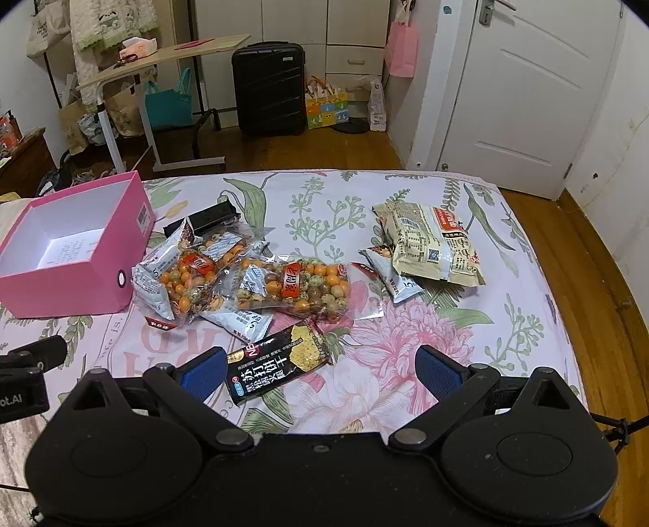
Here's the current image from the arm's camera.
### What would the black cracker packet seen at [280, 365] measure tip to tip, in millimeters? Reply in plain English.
The object referred to as the black cracker packet seen at [280, 365] is roughly 118 millimeters long.

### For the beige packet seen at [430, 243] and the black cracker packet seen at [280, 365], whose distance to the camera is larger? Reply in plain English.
Of the two, the beige packet seen at [430, 243] and the black cracker packet seen at [280, 365], the farther is the beige packet.

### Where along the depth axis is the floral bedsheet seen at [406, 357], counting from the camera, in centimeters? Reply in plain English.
The z-distance from the camera to the floral bedsheet seen at [406, 357] is 34.2 centimeters.

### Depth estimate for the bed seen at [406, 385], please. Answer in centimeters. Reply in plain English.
From the lens, the bed seen at [406, 385] is about 30.8 centimeters away.

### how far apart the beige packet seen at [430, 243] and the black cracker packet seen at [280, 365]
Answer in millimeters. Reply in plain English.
The distance from the beige packet seen at [430, 243] to the black cracker packet seen at [280, 365] is 229 millimeters.

